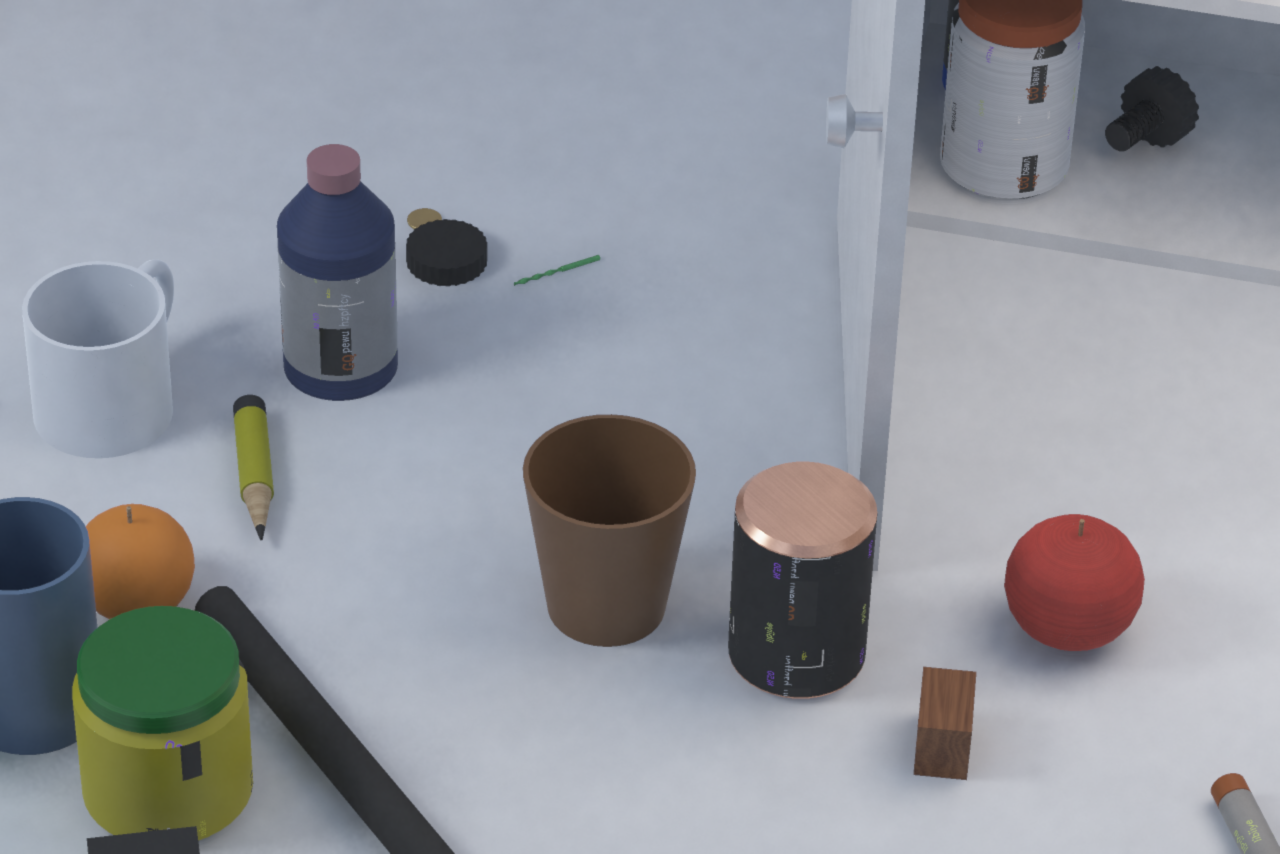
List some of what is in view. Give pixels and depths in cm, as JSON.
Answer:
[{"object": "block", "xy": [945, 723], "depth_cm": 203.1}, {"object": "mug", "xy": [100, 356], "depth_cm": 218.0}]

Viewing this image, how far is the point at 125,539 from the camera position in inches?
82.28

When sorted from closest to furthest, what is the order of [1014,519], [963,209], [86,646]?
[86,646], [1014,519], [963,209]

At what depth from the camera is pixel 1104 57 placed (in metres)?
2.527

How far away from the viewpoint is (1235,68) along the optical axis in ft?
8.267

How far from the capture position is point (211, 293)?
7.687 feet

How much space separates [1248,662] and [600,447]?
0.368 metres

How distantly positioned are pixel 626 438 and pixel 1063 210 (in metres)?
0.413

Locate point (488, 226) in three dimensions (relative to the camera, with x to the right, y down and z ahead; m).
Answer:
(-0.092, -0.122, 2.398)

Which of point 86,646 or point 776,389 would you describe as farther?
point 776,389

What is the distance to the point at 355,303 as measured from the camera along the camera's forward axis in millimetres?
2226

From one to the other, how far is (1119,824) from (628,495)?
323 millimetres

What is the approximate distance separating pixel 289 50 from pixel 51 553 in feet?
1.901

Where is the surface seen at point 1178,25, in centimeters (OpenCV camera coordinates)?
(34.3, -25.6, 250.9)

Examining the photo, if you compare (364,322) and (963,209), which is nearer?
(364,322)

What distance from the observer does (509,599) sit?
214.7 centimetres

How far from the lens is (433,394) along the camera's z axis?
2.277 m

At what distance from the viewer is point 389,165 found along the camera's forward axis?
244.3 centimetres
